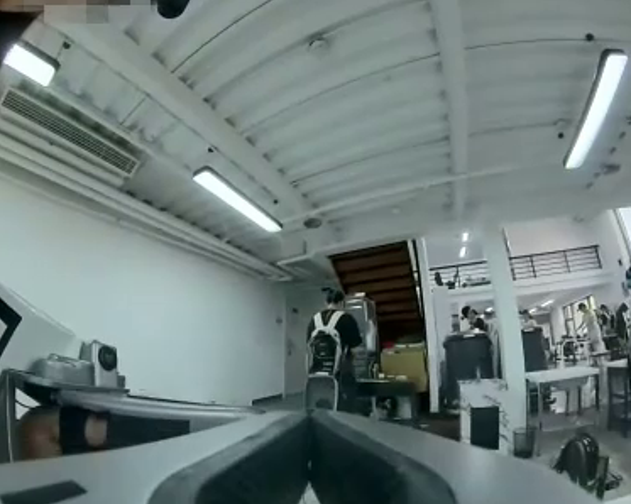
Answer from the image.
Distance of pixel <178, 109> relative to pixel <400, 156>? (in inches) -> 73.8 inches.
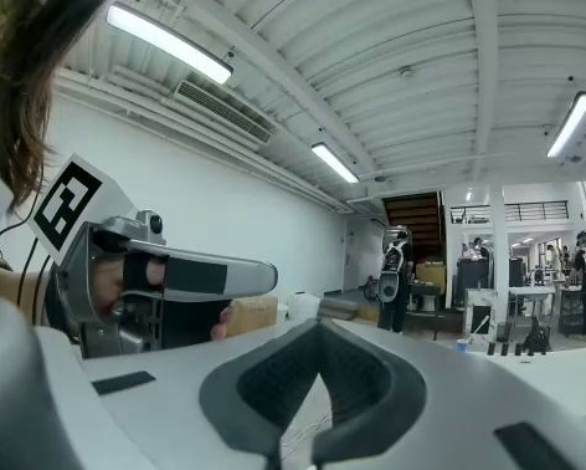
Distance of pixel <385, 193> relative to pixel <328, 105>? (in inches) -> 91.7 inches.
